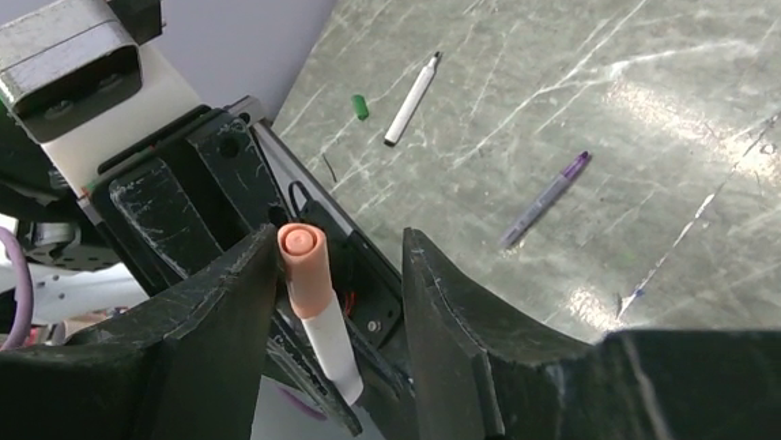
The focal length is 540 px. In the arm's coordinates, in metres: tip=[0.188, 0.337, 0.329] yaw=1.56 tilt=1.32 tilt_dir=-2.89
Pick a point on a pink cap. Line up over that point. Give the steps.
Pink cap: pixel (301, 241)
Going straight down, the gripper lands at: (688, 311)
Gap right in the image ≈ 0.005 m, after correcting for the viewing angle (in raw pixels, the point is left of the landing spot)
Gap up in the image ≈ -0.003 m
Image right, in the arm's axes = (cos(yaw), sin(yaw)) = (cos(1.56), sin(1.56)) = (0.011, 1.000)
Image up, in the arm's axes = (-sin(yaw), cos(yaw)) = (-1.000, 0.011)
Move = gap right · image right + gap up · image up = 0.005 · (0.011, 1.000) + (-0.003) · (-1.000, 0.011) = (0.003, 0.005) m
New position = tip + move = (0.188, 0.337) + (0.003, 0.005) = (0.191, 0.342) m
Length of the move = √(0.003² + 0.005²) = 0.006 m
Lined up to begin with (within 0.02 m)? 0.006 < 0.02, so yes
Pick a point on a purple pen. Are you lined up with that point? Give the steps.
Purple pen: pixel (568, 176)
Going straight down, the gripper lands at: (688, 311)
Gap right in the image ≈ -0.065 m
Gap up in the image ≈ 0.109 m
Image right, in the arm's axes = (cos(yaw), sin(yaw)) = (cos(1.56), sin(1.56)) = (0.011, 1.000)
Image up, in the arm's axes = (-sin(yaw), cos(yaw)) = (-1.000, 0.011)
Move = gap right · image right + gap up · image up = -0.065 · (0.011, 1.000) + 0.109 · (-1.000, 0.011) = (-0.110, -0.064) m
New position = tip + move = (0.188, 0.337) + (-0.110, -0.064) = (0.078, 0.273) m
Length of the move = √((-0.110)² + (-0.064)²) = 0.127 m
Lined up (within 0.02 m)? 0.127 ≥ 0.02, so no
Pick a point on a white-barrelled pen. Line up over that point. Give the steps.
White-barrelled pen: pixel (429, 71)
Going straight down, the gripper lands at: (688, 311)
Gap right in the image ≈ -0.193 m
Gap up in the image ≈ 0.254 m
Image right, in the arm's axes = (cos(yaw), sin(yaw)) = (cos(1.56), sin(1.56)) = (0.011, 1.000)
Image up, in the arm's axes = (-sin(yaw), cos(yaw)) = (-1.000, 0.011)
Move = gap right · image right + gap up · image up = -0.193 · (0.011, 1.000) + 0.254 · (-1.000, 0.011) = (-0.256, -0.190) m
New position = tip + move = (0.188, 0.337) + (-0.256, -0.190) = (-0.068, 0.147) m
Length of the move = √((-0.256)² + (-0.190)²) = 0.319 m
Lined up to begin with (within 0.02 m)? 0.319 ≥ 0.02, so no
